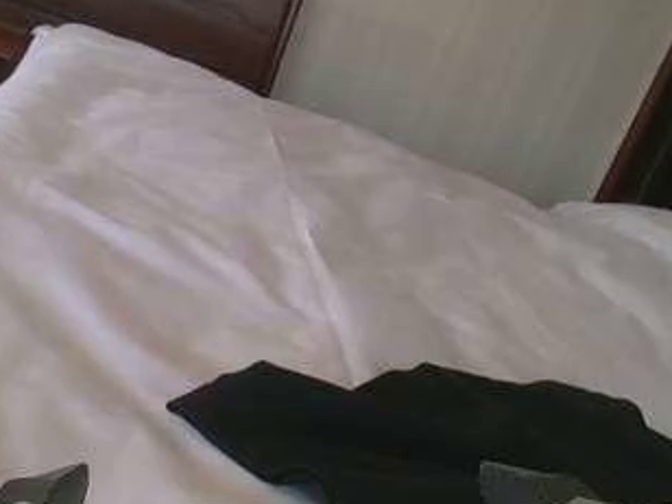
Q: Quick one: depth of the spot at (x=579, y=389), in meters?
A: Somewhere near 0.579 meters.
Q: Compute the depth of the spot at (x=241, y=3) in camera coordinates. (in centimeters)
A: It's 290.1 centimeters away.
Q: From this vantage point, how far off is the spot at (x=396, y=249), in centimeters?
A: Close to 78.9 centimeters.
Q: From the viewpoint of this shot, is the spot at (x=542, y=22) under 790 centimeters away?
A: yes
